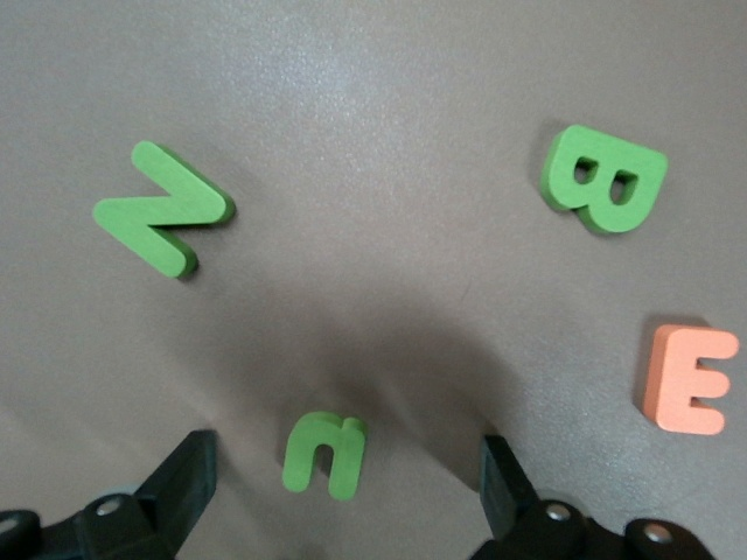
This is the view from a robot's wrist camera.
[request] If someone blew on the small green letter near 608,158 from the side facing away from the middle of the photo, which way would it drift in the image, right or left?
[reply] left
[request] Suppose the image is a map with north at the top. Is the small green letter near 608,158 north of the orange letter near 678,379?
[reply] yes
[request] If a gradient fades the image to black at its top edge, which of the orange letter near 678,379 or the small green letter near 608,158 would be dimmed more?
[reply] the small green letter
